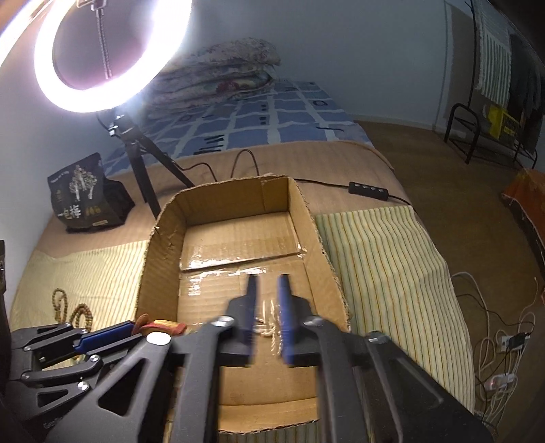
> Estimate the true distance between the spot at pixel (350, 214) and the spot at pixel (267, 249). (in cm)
12.9 cm
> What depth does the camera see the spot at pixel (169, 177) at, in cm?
42.5 cm
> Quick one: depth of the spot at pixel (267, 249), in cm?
25.7 cm
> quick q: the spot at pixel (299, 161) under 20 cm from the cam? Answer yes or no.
no
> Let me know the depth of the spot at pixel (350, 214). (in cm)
28.3 cm
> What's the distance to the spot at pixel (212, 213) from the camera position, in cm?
28.9 cm
